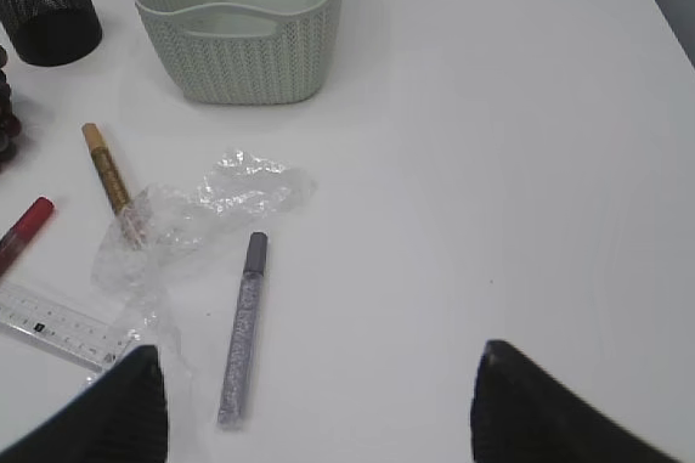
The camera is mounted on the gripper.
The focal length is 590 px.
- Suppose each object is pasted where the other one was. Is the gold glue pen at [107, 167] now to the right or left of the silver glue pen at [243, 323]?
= right
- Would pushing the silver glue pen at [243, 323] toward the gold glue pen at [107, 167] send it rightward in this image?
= no
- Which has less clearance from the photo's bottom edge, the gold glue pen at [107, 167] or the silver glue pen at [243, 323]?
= the silver glue pen
